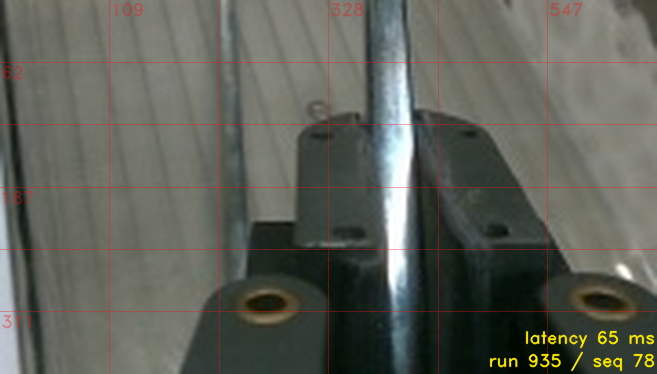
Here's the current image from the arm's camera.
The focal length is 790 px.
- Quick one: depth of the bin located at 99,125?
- Approx. 21.4 cm.
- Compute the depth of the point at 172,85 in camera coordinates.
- Approx. 22.4 cm.
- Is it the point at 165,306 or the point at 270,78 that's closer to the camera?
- The point at 165,306.
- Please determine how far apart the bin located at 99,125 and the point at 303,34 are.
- Approx. 6.8 cm.
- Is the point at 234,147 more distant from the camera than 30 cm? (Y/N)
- N.
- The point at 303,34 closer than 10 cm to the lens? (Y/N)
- N.
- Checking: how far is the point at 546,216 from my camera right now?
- Approx. 22.0 cm.
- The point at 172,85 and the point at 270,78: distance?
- Approx. 2.9 cm.
